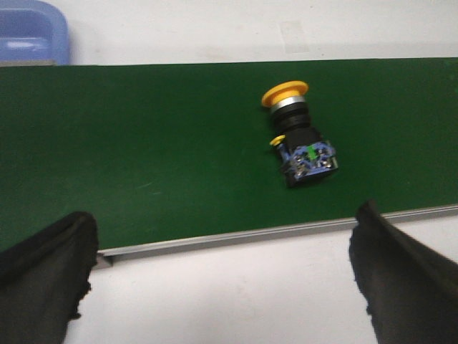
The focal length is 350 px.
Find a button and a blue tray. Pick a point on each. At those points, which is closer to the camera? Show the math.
Button: at (300, 137), depth ~ 27.5 cm
Blue tray: at (28, 32), depth ~ 35.8 cm
Depths: 27.5 < 35.8
Closer to the camera: button
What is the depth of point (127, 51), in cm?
38.7
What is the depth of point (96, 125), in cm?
27.3
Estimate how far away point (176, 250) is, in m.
0.313
